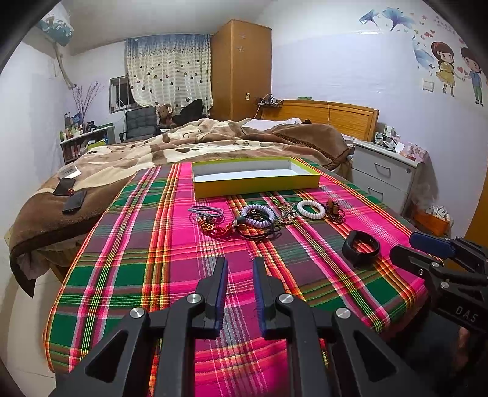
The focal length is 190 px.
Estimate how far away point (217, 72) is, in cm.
200.7
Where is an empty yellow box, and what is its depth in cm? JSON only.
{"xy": [256, 184], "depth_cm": 36.5}
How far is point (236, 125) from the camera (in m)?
1.469
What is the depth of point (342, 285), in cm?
17.3
